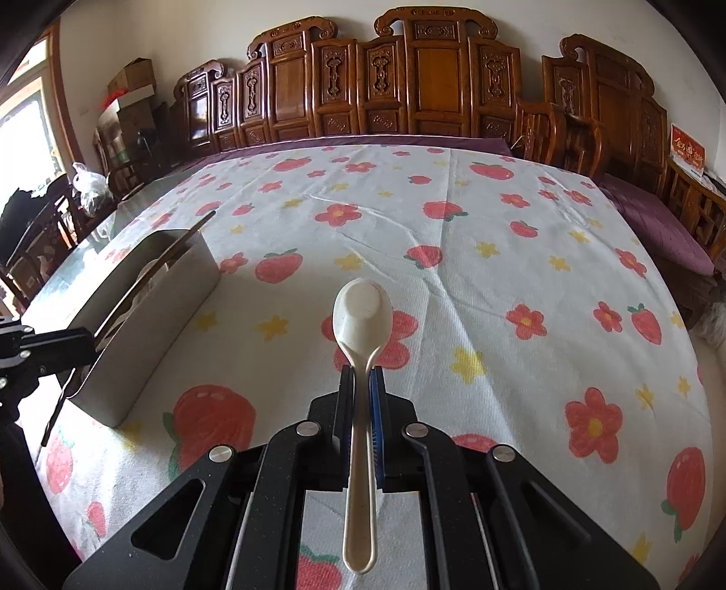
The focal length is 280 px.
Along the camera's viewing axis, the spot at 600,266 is 22.3 cm out.
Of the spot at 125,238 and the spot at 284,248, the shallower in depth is the spot at 284,248.
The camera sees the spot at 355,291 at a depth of 14.6 cm.
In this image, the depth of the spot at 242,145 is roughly 127.4 cm.
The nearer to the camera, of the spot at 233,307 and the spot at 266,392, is the spot at 266,392.
